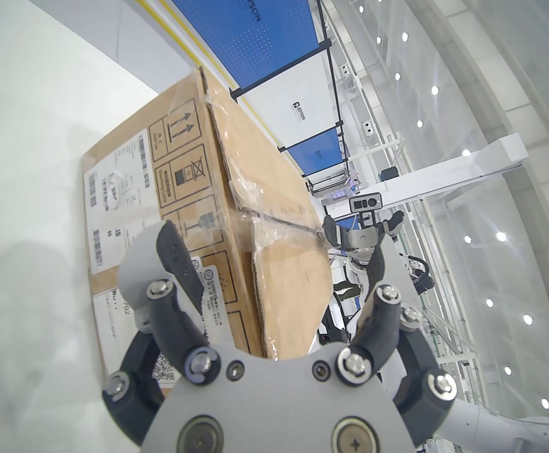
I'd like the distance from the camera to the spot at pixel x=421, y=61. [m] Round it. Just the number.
5.1

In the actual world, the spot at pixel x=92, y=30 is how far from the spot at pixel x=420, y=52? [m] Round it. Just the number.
7.2

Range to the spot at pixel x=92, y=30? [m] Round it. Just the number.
0.9

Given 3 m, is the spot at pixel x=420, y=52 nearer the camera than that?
no

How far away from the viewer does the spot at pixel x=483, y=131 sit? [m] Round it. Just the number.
4.5

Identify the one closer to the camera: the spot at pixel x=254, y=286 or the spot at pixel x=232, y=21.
spot at pixel x=254, y=286

